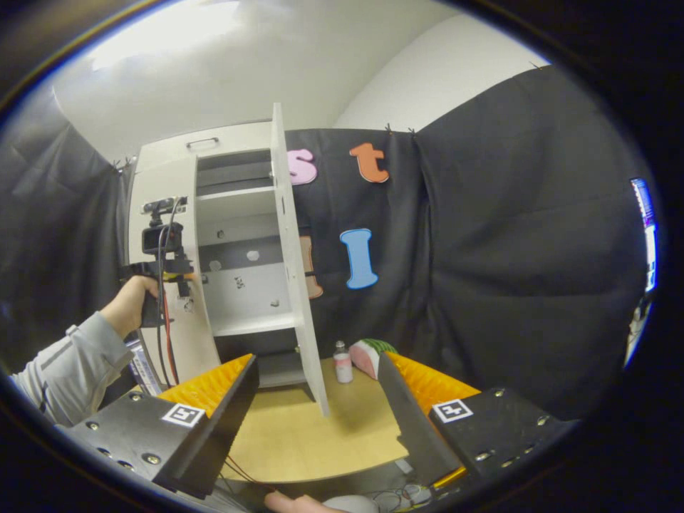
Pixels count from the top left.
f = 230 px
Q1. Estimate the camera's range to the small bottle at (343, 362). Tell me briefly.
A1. Roughly 79.2 cm from the viewpoint.

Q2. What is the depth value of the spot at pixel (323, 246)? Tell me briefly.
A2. Somewhere near 104.6 cm.

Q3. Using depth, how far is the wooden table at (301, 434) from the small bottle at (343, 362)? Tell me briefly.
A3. About 37.6 cm, straight-line.

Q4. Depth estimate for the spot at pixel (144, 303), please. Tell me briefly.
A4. I'd estimate 27.0 cm.

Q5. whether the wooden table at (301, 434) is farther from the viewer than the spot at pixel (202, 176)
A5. no

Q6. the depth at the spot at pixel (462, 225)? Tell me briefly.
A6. I'd estimate 99.6 cm.

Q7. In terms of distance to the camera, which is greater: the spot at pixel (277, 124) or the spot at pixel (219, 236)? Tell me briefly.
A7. The spot at pixel (219, 236) lies farther out.

